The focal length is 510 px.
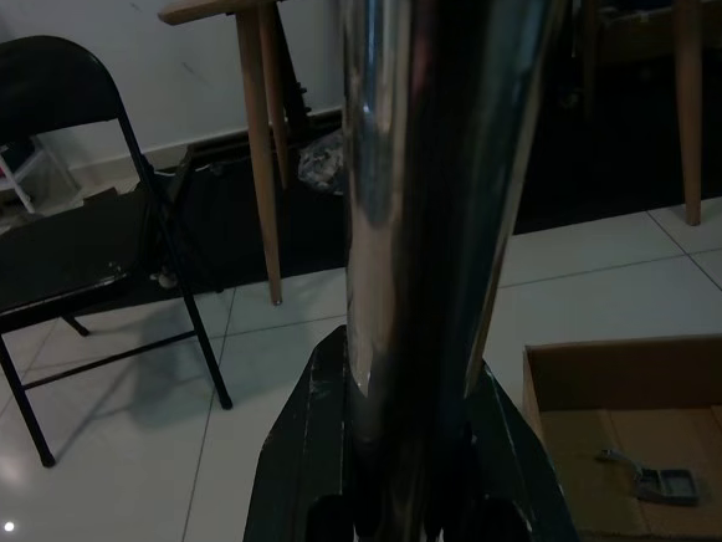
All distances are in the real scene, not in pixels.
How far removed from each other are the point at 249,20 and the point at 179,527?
3.278 feet

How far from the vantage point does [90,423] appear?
1.155 meters

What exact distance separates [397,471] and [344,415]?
0.034ft

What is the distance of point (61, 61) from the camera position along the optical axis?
3.244ft

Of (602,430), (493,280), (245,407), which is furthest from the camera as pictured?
(245,407)

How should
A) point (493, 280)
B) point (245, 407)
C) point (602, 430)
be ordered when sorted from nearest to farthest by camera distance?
point (493, 280), point (602, 430), point (245, 407)

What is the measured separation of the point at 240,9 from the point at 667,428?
109.0 centimetres

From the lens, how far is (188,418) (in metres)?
1.105

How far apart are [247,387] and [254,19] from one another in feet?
2.591

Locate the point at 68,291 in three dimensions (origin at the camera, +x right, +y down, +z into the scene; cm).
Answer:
(-53.4, 3.8, 91.0)

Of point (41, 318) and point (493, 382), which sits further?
point (41, 318)

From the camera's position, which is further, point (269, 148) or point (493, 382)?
point (269, 148)

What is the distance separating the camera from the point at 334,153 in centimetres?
168.6

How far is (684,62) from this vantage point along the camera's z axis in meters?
1.092

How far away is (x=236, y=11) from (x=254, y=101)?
175 mm

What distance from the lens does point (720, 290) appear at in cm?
109.8

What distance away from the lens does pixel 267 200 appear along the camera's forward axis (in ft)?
3.964

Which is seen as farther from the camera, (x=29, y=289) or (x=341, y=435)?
(x=29, y=289)

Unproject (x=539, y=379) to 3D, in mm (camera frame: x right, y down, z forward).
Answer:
(318, 195, 889)

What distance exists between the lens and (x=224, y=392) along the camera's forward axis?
1.089m

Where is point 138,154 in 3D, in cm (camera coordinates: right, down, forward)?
(-47.0, -24.4, 106.2)

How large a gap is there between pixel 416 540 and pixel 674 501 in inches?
35.92

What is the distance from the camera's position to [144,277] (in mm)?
966
